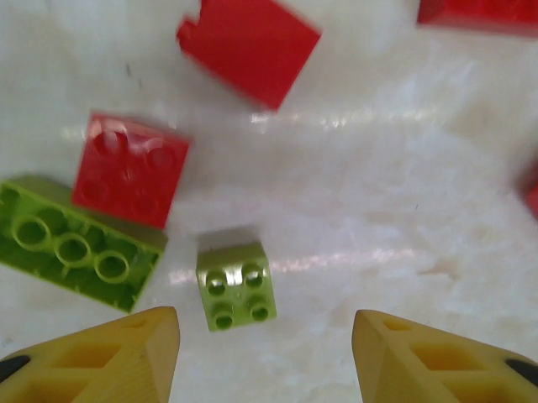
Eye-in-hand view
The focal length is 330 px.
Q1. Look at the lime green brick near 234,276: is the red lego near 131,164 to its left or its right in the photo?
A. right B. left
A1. B

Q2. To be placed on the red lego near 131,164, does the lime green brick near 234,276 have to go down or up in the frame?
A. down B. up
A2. B

